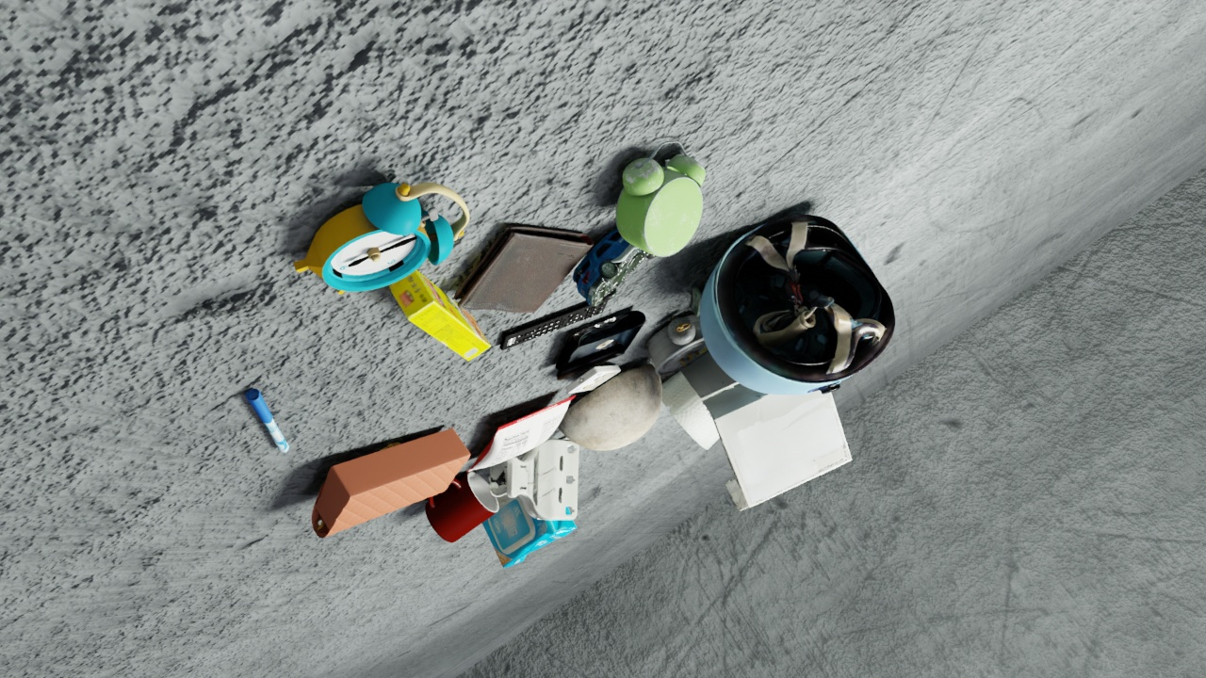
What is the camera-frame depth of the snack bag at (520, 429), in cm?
121.6
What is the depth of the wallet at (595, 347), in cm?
109.9
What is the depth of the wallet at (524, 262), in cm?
83.3
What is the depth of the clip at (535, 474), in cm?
131.1
